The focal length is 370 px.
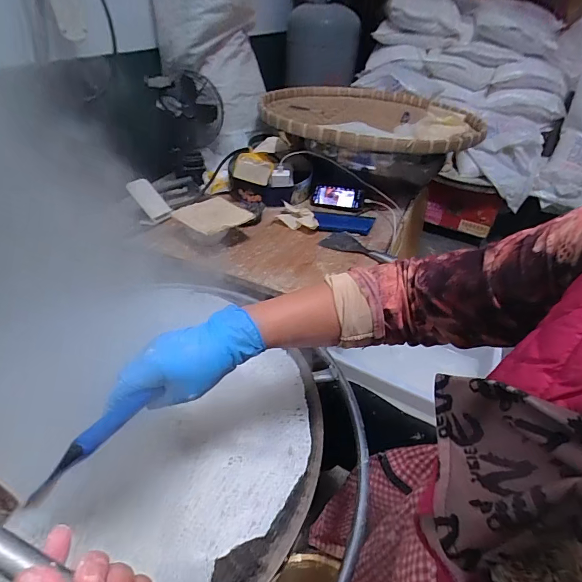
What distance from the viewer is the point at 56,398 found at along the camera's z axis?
104.1 centimetres

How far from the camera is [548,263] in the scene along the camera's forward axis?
273 millimetres

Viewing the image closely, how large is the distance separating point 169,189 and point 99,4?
463mm

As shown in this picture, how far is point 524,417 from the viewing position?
0.209 metres

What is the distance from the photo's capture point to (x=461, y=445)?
248 mm

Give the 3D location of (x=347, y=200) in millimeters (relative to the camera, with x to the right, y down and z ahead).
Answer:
(169, -268, 1111)

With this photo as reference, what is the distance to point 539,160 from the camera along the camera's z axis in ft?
5.455

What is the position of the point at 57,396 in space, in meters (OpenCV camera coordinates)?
(-0.650, 0.293, 1.043)

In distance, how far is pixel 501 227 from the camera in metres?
1.887

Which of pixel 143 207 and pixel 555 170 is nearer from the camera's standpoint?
pixel 143 207

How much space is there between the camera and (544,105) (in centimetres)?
167.9

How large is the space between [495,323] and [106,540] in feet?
1.475

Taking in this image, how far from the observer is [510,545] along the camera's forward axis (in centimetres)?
20.2

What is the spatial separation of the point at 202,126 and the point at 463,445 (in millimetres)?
1245

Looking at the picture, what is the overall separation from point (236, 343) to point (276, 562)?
9.63 inches

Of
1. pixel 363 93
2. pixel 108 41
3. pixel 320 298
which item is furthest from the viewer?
pixel 363 93

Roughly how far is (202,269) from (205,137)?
633 mm

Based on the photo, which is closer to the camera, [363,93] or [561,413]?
[561,413]

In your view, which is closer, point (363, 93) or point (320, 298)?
point (320, 298)

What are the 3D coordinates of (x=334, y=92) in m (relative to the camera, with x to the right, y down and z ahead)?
(0.164, -0.749, 1.412)

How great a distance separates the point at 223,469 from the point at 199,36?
120.9cm

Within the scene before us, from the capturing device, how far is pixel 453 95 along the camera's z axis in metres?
1.699

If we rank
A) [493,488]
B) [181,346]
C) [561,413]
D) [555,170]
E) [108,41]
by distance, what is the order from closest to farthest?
[561,413] → [493,488] → [181,346] → [108,41] → [555,170]
